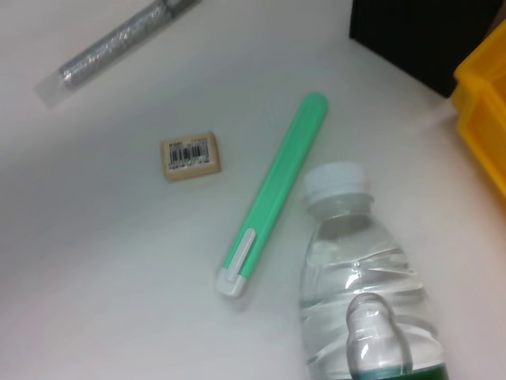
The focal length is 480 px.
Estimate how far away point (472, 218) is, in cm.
25.6
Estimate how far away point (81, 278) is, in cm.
27.0
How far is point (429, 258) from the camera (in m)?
0.253
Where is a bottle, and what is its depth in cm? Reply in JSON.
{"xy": [369, 330], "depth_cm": 21.0}
